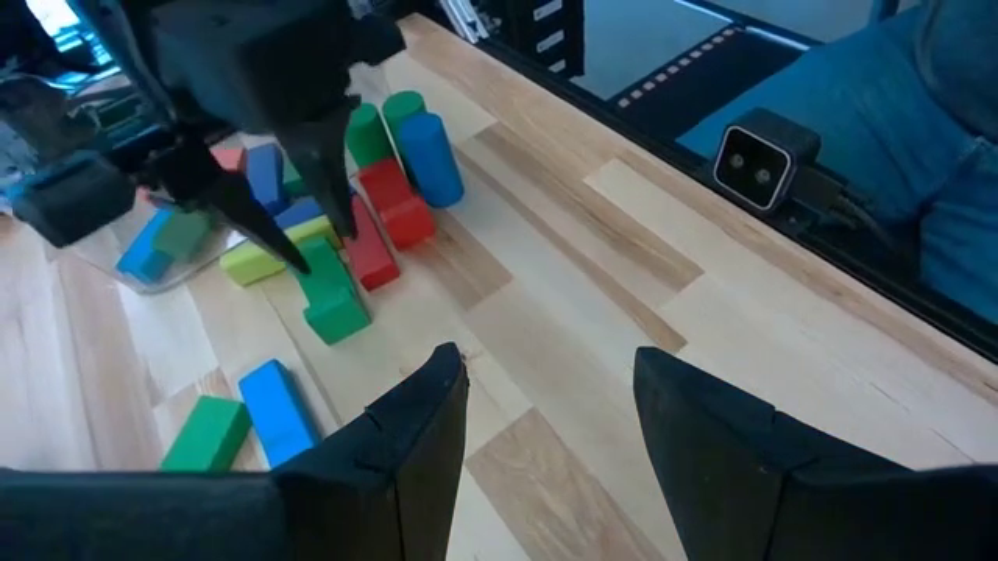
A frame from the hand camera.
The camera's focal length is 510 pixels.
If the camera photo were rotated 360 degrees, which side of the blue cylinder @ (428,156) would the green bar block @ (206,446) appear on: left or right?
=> left
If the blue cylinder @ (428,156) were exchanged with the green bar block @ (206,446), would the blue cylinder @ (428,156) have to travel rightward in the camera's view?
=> no
